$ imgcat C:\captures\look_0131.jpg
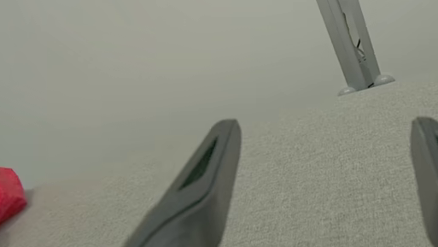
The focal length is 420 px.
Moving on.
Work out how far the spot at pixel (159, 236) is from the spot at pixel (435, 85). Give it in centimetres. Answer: 37.8
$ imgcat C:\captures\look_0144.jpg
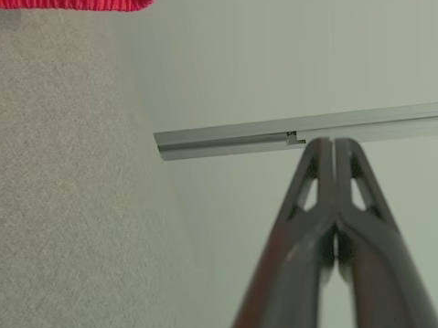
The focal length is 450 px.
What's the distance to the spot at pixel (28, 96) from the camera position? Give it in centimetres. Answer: 27.8
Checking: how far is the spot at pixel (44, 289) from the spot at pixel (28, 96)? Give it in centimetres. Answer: 10.4
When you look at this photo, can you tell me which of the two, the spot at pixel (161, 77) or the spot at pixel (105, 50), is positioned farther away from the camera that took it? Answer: spot at pixel (161, 77)
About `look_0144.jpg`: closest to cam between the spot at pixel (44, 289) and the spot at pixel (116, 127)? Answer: spot at pixel (44, 289)
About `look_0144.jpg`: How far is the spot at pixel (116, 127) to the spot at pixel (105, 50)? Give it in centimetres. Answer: 6.1
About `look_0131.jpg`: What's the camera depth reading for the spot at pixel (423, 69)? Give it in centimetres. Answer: 68.2
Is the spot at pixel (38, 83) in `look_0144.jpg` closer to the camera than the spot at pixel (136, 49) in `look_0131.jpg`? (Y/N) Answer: Y
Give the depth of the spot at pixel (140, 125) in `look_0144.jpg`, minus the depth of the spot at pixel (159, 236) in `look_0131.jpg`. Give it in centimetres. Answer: 35.8
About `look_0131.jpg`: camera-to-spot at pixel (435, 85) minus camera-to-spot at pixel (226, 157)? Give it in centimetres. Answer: 28.4
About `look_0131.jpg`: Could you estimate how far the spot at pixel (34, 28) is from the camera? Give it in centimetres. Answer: 83.4
